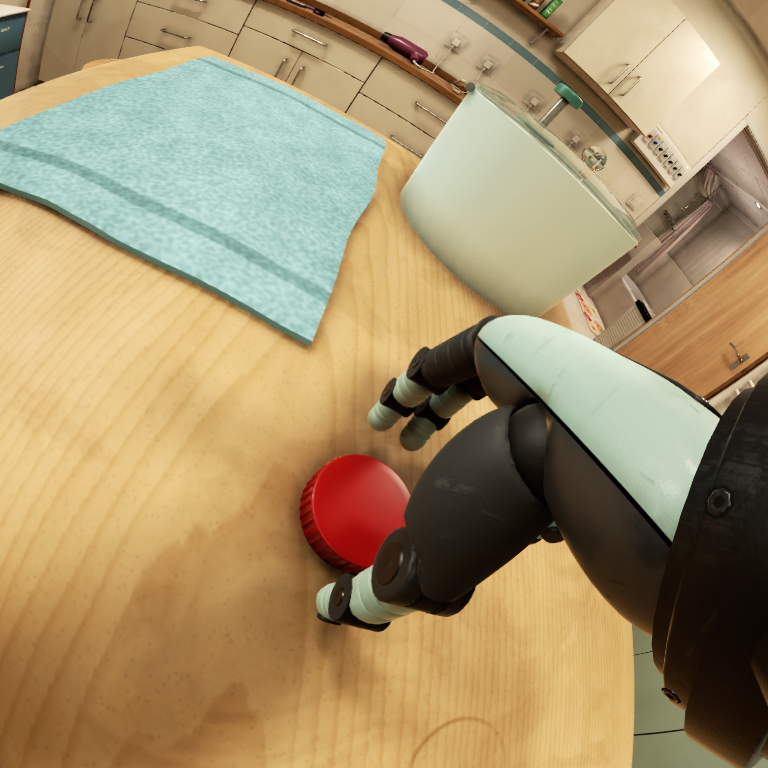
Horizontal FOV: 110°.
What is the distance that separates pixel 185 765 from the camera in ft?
0.269

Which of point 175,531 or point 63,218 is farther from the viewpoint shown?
point 63,218

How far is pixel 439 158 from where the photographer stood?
1.143 ft

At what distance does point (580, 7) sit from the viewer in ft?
3.680

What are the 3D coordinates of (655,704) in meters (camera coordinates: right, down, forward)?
(0.978, 1.155, 0.860)

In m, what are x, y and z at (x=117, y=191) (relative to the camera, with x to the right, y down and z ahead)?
(-0.172, -0.124, 0.196)

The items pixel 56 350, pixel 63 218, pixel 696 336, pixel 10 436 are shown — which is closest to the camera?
pixel 10 436

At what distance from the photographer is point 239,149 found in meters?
0.294

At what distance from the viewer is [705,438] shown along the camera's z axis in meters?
0.046

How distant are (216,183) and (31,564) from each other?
26.7 centimetres

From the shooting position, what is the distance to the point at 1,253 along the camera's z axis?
0.440ft

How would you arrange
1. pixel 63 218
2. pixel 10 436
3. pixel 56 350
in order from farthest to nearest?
pixel 63 218 → pixel 56 350 → pixel 10 436

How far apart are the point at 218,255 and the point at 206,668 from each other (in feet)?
0.698

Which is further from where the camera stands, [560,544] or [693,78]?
[693,78]

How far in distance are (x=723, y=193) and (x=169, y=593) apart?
5580 millimetres

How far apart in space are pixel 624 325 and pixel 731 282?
1.059 metres

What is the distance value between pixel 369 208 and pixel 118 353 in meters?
0.280

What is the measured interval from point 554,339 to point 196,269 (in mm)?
192

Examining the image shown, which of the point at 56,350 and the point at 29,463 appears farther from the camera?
the point at 56,350

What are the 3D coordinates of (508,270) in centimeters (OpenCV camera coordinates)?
(11.8, -10.8, 35.5)

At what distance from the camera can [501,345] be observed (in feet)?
0.327

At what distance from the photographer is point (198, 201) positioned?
0.232 m

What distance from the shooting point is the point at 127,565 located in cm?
11.6
